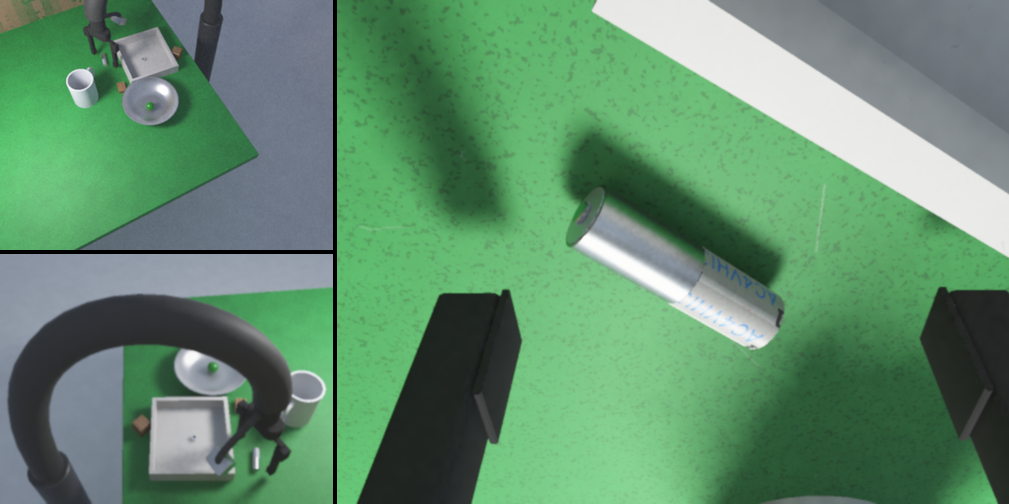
Operator: How far away does the point at <967, 478> sit from the point where this was shot?
Robot: About 21.1 cm
Operator: How far back from the lens is the battery at <673, 267>?
Robot: About 12.8 cm
Operator: If you measured straight from the point at <813, 459> to the battery at <673, 267> with a ruler, what would you get?
Robot: About 10.8 cm
